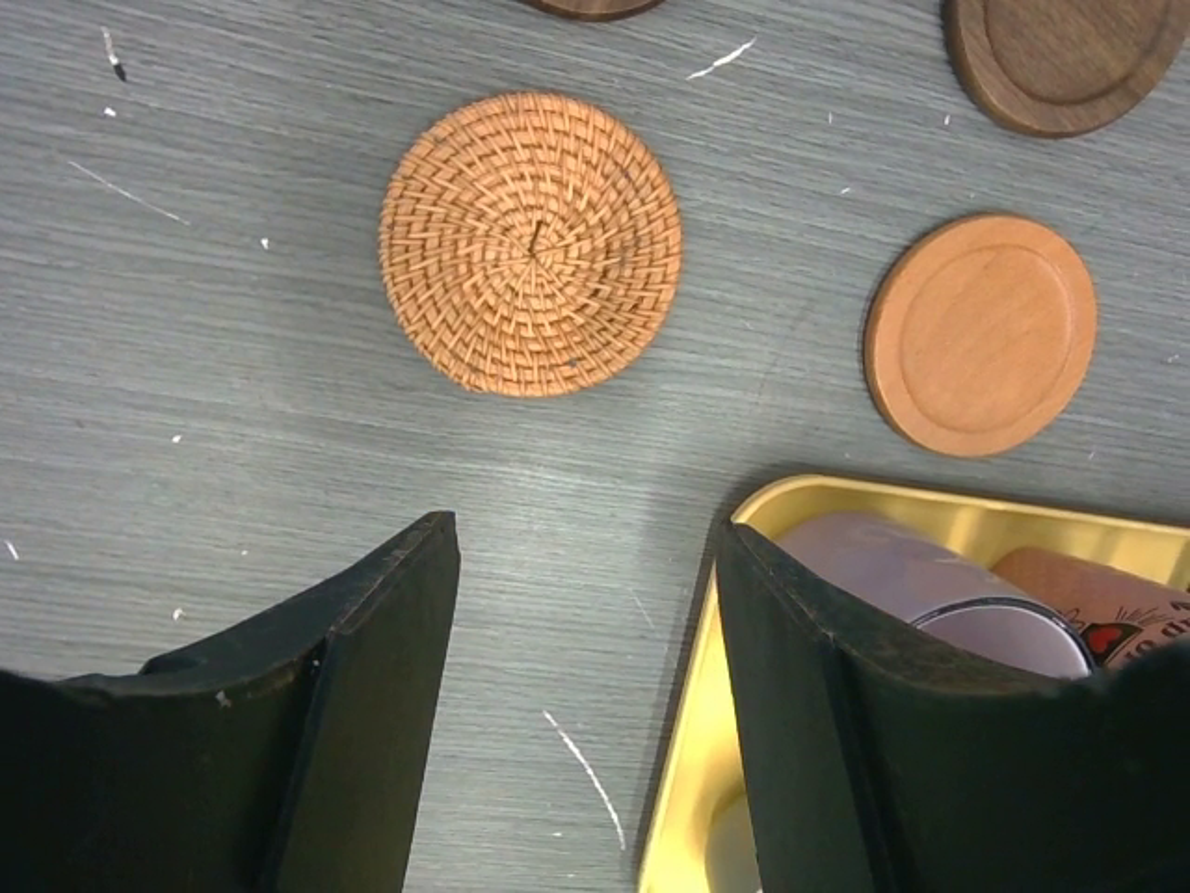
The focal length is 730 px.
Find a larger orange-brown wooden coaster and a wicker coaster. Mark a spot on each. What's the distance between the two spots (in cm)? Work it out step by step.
Larger orange-brown wooden coaster: pixel (980, 324), depth ≈ 26.6 cm
Wicker coaster: pixel (530, 227), depth ≈ 23.7 cm
Difference in the image plane ≈ 16.5 cm
Depth difference = 26.6 - 23.7 = 2.9 cm
Distance = √(difference in the image plane² + depth difference²) = √(16.5² + 2.9²) = 16.8 cm
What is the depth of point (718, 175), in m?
0.25
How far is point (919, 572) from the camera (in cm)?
21.9
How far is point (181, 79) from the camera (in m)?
0.22
